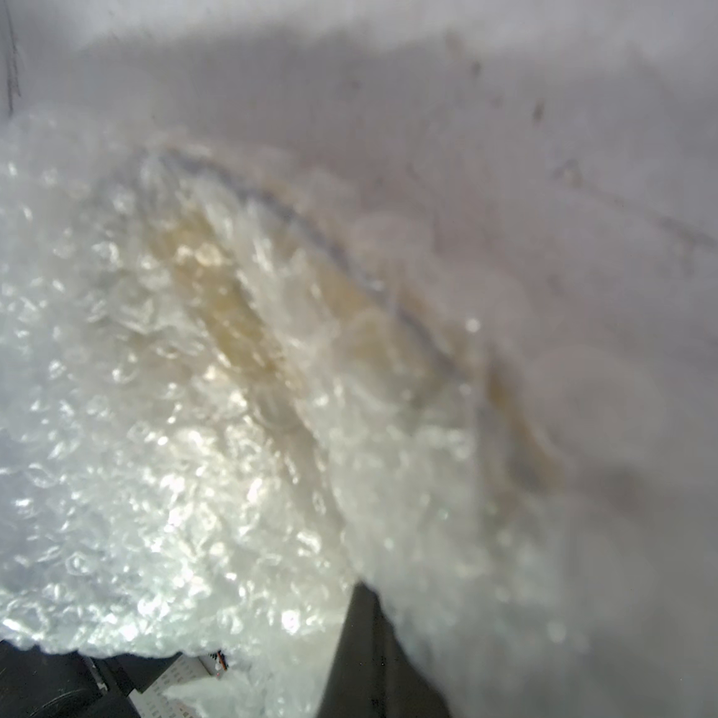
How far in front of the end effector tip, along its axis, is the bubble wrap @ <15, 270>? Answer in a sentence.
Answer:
That'd be 2 cm.
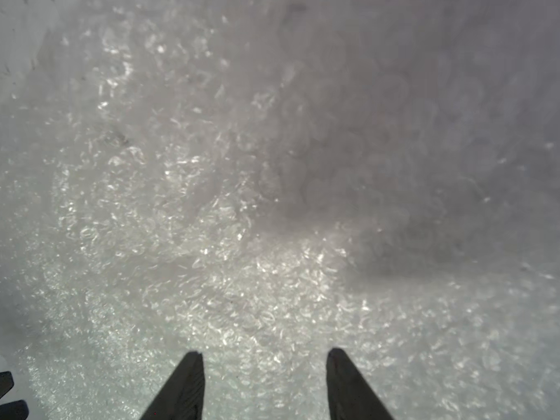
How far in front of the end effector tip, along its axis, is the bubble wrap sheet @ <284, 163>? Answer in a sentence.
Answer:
That'd be 4 cm.
